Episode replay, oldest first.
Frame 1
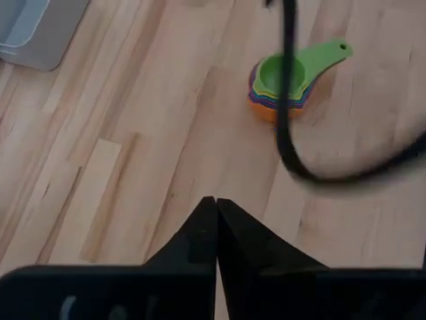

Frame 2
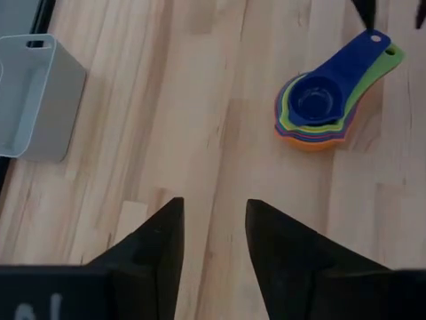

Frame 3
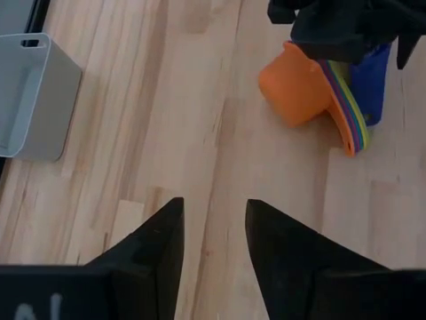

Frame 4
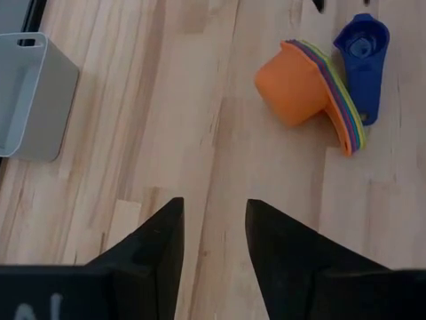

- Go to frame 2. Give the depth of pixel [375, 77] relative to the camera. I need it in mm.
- 302 millimeters
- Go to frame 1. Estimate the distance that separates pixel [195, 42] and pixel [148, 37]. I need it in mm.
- 83 millimeters
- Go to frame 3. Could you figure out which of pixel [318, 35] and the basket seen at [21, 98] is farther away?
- The basket seen at [21, 98]
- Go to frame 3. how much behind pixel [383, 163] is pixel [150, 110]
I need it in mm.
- 90 millimeters
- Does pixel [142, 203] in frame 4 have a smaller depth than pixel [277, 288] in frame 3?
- No
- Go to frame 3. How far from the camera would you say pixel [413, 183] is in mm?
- 333 millimeters
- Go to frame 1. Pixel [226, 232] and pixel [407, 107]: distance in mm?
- 445 millimeters
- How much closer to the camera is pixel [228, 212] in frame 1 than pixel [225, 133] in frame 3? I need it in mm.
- 307 millimeters
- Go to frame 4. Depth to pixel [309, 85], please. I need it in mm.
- 310 millimeters
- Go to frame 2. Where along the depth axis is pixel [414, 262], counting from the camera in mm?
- 315 millimeters
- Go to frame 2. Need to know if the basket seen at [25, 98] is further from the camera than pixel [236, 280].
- Yes
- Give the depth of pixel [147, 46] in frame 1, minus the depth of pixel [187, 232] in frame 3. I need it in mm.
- 99 millimeters
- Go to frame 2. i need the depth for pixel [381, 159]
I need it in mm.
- 345 millimeters
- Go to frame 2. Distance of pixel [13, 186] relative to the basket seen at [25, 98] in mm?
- 165 millimeters
